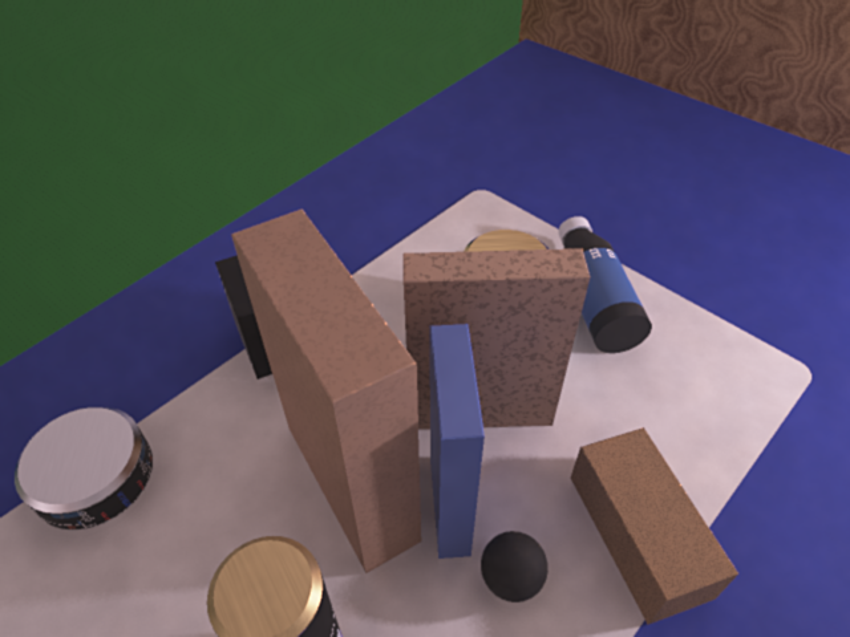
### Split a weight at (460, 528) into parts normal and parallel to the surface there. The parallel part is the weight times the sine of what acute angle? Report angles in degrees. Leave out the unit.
90

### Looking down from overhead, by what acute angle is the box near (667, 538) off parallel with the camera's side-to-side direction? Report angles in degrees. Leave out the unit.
72

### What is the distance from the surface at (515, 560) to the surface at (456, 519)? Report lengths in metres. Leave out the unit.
0.045

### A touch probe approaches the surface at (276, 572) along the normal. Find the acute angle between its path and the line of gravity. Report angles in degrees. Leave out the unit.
0

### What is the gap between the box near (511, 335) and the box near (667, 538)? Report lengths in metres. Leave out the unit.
0.045

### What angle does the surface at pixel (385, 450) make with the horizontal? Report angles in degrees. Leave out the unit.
90

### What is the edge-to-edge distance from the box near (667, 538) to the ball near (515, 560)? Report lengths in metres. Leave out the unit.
0.049

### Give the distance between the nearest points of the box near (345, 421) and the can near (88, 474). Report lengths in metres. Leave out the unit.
0.102

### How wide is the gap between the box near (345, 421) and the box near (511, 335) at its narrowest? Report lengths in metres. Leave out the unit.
0.038

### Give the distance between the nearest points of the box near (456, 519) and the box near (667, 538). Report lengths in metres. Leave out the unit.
0.080

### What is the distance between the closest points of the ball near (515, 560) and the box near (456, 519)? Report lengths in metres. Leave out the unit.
0.009

